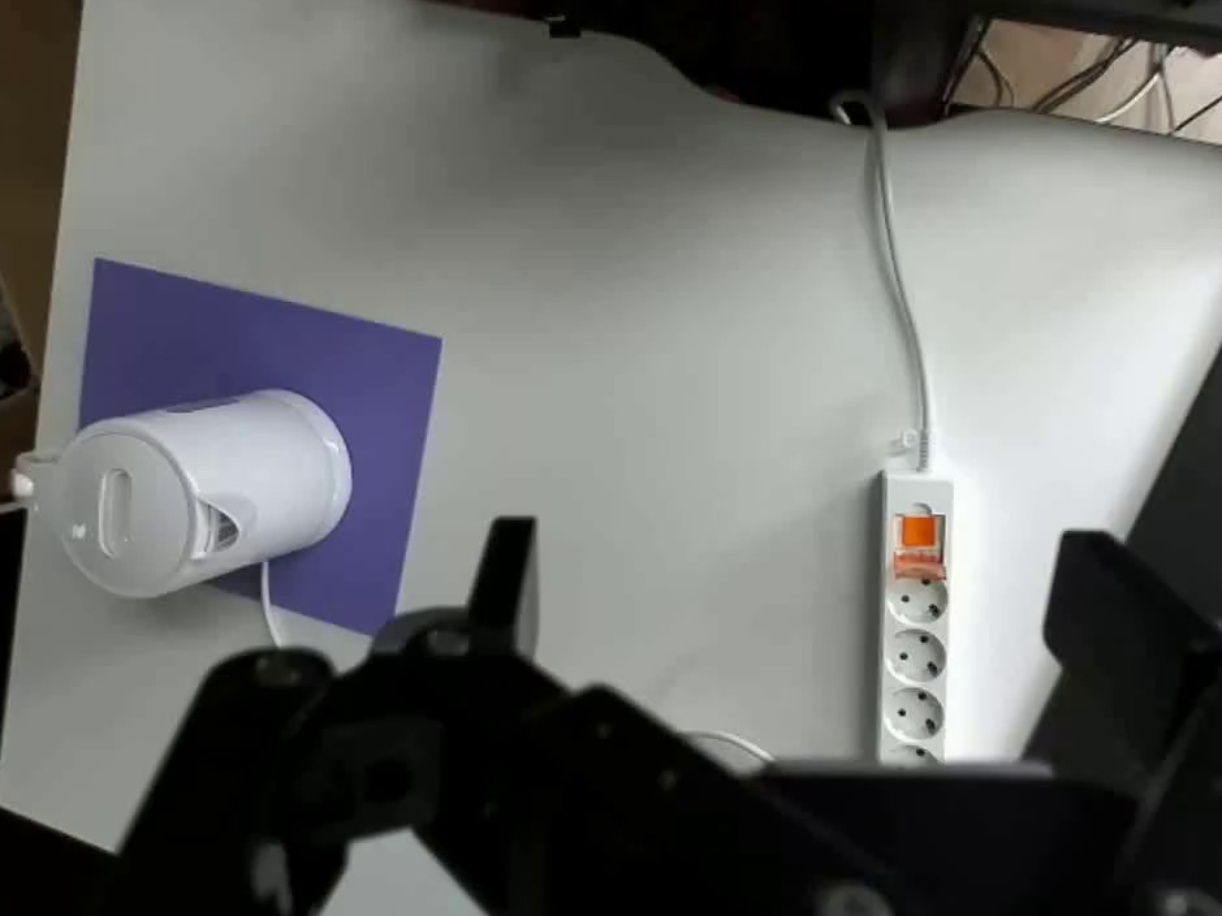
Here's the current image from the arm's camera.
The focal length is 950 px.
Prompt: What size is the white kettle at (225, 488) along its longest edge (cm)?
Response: 22 centimeters

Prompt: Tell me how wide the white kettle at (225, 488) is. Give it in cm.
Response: 12 centimeters

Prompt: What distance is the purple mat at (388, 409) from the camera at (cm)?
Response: 77 centimeters

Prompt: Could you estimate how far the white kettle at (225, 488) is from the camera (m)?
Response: 0.64 meters

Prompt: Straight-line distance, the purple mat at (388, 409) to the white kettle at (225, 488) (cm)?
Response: 16 centimeters

